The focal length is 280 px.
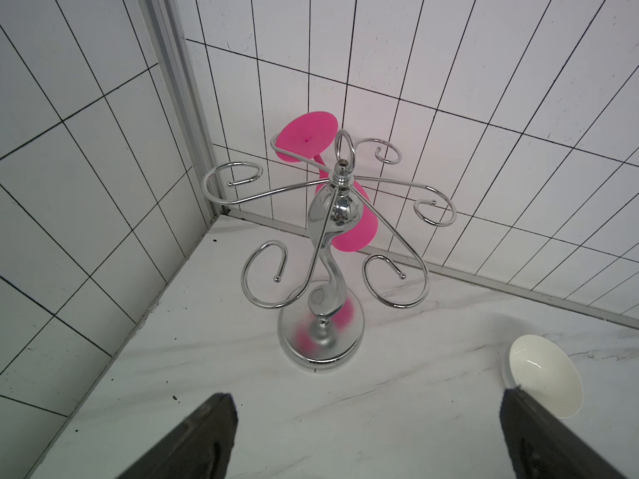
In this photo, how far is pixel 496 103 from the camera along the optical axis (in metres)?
0.357

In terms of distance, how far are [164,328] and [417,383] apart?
0.411 metres

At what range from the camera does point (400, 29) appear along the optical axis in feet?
1.116

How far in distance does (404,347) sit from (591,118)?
41.8 centimetres

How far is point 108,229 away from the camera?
422 mm

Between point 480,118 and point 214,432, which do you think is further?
point 480,118

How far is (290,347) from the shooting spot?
1.465 ft

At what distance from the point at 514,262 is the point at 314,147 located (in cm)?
48.9

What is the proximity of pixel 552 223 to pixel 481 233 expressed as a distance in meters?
0.117

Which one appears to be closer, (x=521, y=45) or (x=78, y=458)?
(x=521, y=45)

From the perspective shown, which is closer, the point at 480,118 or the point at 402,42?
the point at 402,42

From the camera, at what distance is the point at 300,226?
62.6 cm

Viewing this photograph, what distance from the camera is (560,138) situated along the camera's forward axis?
0.359 m

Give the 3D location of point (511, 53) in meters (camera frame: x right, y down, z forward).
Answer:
(0.236, -0.215, 0.317)

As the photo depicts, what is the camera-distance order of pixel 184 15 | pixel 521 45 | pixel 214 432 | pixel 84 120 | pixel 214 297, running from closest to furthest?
pixel 214 432 < pixel 521 45 < pixel 84 120 < pixel 184 15 < pixel 214 297

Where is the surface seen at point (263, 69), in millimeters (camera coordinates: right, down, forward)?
(-78, -232, 427)

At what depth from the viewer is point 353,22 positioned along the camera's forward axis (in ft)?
1.155

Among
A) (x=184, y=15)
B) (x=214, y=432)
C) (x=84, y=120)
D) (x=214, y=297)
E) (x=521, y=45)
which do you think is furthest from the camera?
(x=214, y=297)

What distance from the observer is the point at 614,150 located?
0.346 metres

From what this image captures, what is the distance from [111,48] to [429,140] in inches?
16.57

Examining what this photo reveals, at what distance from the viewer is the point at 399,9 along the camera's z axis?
1.075ft

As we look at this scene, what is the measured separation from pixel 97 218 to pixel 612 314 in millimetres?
959

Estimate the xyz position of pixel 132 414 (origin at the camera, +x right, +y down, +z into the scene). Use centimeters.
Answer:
(-24.3, 21.7, 40.3)
